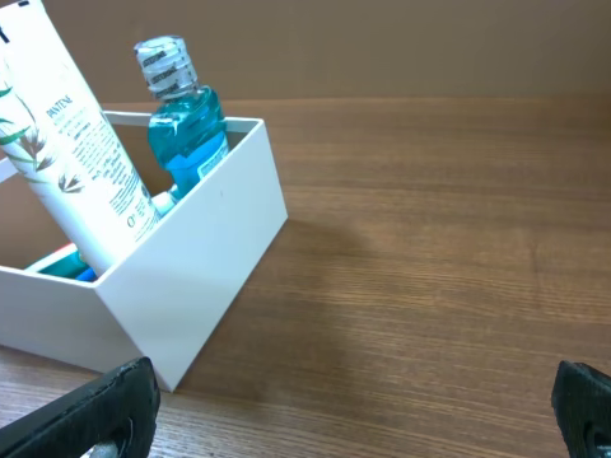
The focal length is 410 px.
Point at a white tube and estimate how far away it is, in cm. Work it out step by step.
Pixel: (71, 140)
Edges: (10, 161), (101, 109)
Span in pixels = sqrt((101 - 10)**2 + (161 - 109)**2) = 105 px
Physical span ~ 5.1 cm
Depth = focal length * physical span / span in pixels = 410 * 5.1 / 105 = 19.9 cm
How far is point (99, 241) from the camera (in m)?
0.22
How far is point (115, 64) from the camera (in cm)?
63.7
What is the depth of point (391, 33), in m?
0.55
